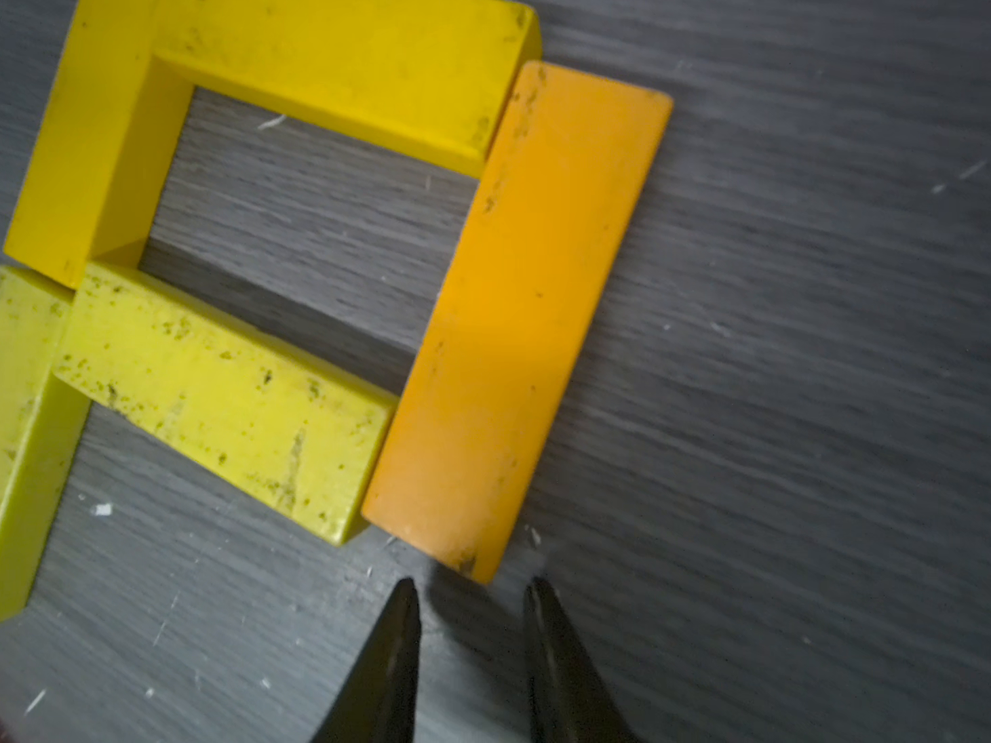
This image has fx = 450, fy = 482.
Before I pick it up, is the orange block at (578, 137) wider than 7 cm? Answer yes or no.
No.

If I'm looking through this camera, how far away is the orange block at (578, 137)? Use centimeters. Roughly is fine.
Around 9 cm.

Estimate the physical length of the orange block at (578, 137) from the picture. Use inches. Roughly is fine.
Around 4 in.

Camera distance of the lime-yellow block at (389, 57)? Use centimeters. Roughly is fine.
Around 10 cm.

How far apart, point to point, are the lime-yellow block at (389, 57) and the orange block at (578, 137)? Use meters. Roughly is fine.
Around 0.04 m.

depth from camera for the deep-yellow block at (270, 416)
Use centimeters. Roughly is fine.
Around 10 cm.

